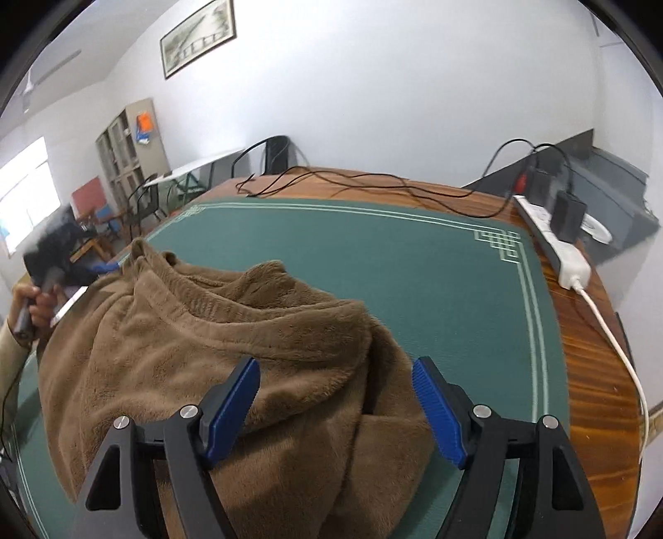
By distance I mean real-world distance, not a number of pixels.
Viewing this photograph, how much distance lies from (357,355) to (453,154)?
5.851 feet

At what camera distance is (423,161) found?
1.54 meters

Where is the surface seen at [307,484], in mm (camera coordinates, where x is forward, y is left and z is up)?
(106, 15, -100)

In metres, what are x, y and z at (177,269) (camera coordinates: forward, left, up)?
(0.312, 0.222, 0.032)

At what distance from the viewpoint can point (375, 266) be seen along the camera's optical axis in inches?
11.43

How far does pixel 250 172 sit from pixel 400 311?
2380 mm

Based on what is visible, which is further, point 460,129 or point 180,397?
point 460,129

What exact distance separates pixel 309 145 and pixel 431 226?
6.019 feet

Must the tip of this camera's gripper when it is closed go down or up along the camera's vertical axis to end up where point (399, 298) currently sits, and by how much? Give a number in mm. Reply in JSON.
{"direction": "up", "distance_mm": 30}

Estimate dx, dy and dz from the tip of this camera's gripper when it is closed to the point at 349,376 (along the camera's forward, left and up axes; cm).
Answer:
(2.1, -0.7, -1.4)

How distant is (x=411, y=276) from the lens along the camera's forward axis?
0.27 meters

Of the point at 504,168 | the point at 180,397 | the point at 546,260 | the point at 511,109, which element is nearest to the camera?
the point at 180,397

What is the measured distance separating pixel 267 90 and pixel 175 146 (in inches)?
59.75

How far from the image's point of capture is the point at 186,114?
1.90 meters

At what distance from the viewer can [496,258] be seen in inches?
11.09

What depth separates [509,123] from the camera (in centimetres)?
109.2

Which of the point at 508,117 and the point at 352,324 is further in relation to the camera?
the point at 508,117

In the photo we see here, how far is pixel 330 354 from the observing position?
0.15 meters

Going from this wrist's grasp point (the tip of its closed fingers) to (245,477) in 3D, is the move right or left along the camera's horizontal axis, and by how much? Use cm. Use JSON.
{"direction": "left", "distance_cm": 4.9}

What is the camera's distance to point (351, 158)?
1.74 m

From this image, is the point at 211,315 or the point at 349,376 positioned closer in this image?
the point at 349,376

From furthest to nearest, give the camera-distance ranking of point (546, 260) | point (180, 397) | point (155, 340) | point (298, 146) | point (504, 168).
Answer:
point (298, 146) > point (504, 168) > point (546, 260) > point (155, 340) > point (180, 397)

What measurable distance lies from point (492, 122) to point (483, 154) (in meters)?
0.25

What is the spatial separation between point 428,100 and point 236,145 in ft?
5.69

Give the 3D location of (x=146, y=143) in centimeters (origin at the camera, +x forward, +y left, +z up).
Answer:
(205.3, 228.9, 180.4)

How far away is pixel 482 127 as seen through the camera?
1.21 meters

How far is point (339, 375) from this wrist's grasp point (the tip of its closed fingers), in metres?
0.02
